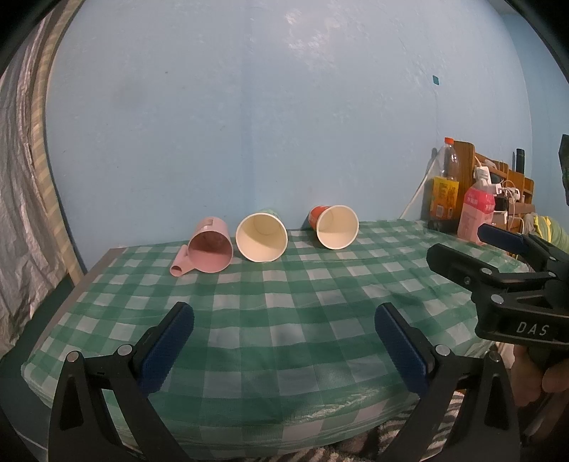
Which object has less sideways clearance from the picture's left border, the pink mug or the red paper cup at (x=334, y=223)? The pink mug
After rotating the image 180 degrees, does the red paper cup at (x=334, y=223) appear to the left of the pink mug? Yes
